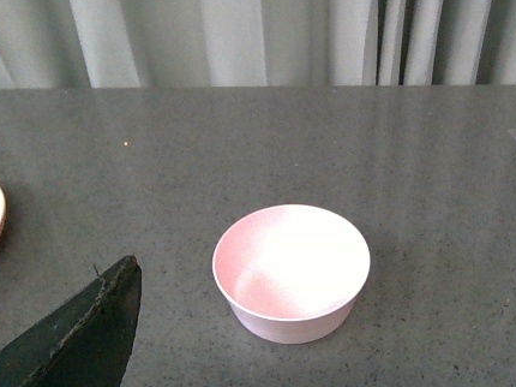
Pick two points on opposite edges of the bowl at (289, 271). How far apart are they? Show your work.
Physical size: about 11.5 cm
Edges: (253, 332), (321, 208)
Apparent size = sqrt((321 - 253)^2 + (332 - 208)^2) = 141 px
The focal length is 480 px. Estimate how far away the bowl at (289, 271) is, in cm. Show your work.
Depth = focal length * physical size / apparent size = 480 * 11.5 / 141 = 39.1 cm
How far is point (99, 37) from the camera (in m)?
0.685
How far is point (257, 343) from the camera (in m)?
0.354
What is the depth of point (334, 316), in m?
0.336
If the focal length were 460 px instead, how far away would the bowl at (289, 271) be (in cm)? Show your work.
Depth = focal length * physical size / apparent size = 460 * 11.5 / 141 = 37.5 cm
